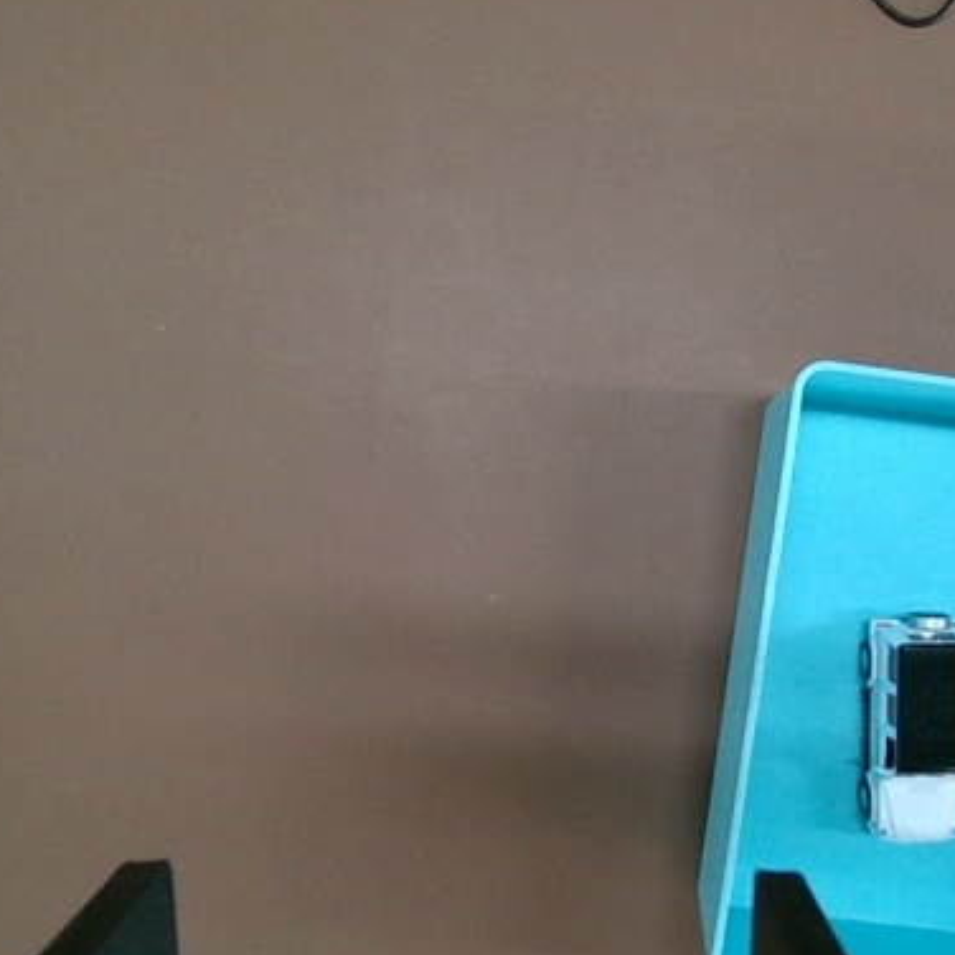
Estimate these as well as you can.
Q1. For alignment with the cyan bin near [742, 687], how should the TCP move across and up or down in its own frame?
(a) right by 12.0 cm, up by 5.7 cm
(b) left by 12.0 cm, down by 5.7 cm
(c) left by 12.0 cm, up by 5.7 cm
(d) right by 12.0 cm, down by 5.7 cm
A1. d

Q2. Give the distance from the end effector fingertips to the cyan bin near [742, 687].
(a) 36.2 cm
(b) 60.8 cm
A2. a

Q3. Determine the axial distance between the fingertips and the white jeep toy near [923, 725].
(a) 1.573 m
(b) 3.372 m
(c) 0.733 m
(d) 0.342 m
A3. d

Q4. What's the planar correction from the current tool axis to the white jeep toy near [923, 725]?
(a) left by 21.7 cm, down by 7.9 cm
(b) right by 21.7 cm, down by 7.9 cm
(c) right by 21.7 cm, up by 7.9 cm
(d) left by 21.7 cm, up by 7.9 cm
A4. b

